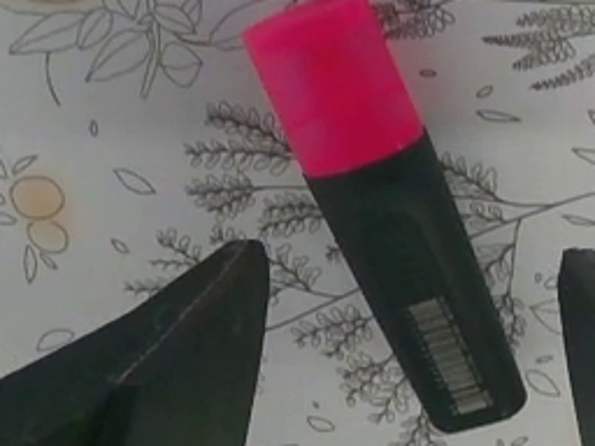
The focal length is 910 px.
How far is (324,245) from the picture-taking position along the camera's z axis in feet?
0.69

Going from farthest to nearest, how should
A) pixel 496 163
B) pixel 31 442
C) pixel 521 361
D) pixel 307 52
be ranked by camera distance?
pixel 521 361 > pixel 496 163 > pixel 307 52 > pixel 31 442

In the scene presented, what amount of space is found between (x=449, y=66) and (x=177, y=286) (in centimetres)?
8.6

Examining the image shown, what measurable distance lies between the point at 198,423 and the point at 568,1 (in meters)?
0.11

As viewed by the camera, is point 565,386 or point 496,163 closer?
point 496,163

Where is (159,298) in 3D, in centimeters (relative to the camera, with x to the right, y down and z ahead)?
(-1.7, 0.9, 11.9)

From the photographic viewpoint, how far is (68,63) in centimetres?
20.3

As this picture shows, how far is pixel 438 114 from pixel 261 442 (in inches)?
3.97

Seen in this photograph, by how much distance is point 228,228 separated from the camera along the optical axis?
0.704ft

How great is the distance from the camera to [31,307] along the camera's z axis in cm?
23.5

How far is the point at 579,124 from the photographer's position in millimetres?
187

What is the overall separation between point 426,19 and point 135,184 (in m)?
0.08

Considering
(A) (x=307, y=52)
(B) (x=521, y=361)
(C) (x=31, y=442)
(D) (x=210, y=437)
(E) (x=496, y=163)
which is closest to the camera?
(C) (x=31, y=442)

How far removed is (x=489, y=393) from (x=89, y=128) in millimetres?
107

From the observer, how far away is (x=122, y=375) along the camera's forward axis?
0.309 ft

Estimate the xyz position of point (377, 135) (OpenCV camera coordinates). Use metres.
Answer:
(0.016, -0.017, 0.179)

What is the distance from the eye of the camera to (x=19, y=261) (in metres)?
0.23

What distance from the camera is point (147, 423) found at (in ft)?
0.30

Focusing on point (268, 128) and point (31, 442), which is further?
point (268, 128)

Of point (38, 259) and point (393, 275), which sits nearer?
point (393, 275)

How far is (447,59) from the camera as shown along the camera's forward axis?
0.611 feet

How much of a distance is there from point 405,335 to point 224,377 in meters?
0.08

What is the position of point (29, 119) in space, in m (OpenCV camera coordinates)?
(-0.059, -0.023, 0.212)
